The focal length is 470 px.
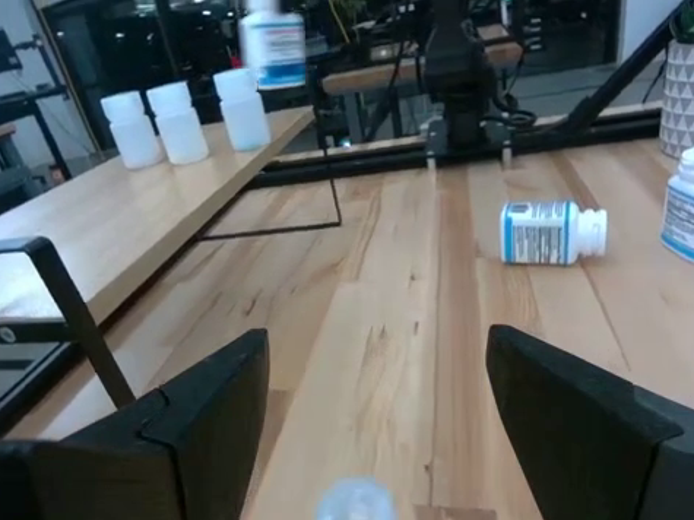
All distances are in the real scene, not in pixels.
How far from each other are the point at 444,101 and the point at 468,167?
0.101 m

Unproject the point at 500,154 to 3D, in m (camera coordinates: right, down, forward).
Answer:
(0.222, -0.153, 0.694)

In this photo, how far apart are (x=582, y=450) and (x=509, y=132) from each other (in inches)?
27.12

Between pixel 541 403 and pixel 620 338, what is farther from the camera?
pixel 620 338

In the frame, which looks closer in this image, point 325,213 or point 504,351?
point 504,351

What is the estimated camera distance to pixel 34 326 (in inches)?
7.47

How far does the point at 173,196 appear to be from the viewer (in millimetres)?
316

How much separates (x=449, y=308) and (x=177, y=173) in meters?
0.245

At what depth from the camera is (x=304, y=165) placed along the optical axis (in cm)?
81.0

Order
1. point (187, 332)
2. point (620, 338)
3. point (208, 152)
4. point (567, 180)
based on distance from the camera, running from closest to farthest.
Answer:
point (620, 338) → point (208, 152) → point (187, 332) → point (567, 180)

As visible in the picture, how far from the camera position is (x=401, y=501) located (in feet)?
0.821

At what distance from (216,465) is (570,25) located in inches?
162.74

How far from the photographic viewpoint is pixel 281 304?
453 millimetres

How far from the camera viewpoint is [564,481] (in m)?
0.077

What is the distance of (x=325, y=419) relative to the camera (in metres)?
0.312

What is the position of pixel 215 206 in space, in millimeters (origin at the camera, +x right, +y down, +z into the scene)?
(-85, -35, 305)

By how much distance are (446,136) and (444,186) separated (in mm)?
125

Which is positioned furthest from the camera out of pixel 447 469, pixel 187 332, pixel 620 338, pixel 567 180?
pixel 567 180

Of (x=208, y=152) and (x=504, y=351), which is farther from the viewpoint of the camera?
(x=208, y=152)

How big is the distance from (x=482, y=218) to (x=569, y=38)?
3.666 m

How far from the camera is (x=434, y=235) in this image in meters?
0.517

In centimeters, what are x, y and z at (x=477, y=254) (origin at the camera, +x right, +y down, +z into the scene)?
(12.6, -0.5, 46.4)

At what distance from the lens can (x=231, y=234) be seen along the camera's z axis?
0.637m
